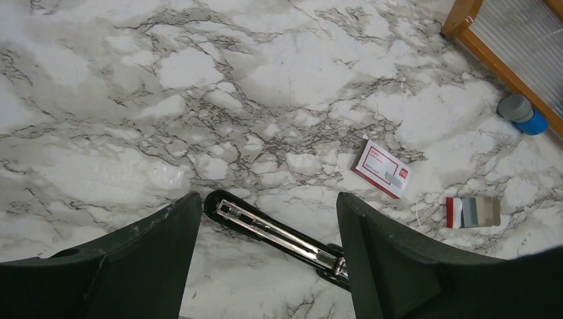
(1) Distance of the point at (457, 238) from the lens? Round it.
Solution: Close to 36 centimeters.
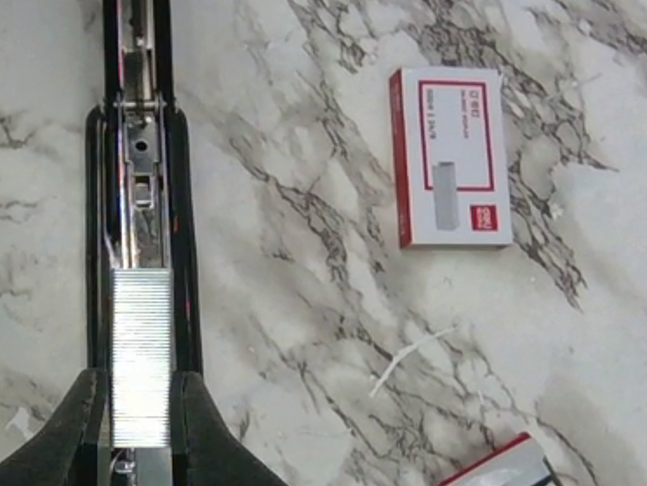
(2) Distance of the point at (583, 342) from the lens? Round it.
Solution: Close to 31 centimeters.
